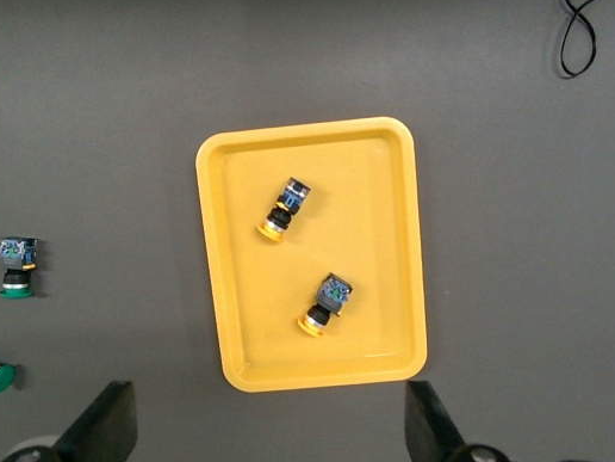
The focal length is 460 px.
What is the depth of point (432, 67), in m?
0.57
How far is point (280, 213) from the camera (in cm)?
56.0
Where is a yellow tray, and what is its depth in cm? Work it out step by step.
Location: (355, 232)
Edge pixels: (302, 125), (325, 385)
Apparent size = √((325 - 302)² + (385 - 125)²) = 261 px
True size ≈ 33.3 cm
Depth = focal length · true size / apparent size = 460 · 33.3 / 261 = 58.7 cm
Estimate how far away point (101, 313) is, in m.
0.63
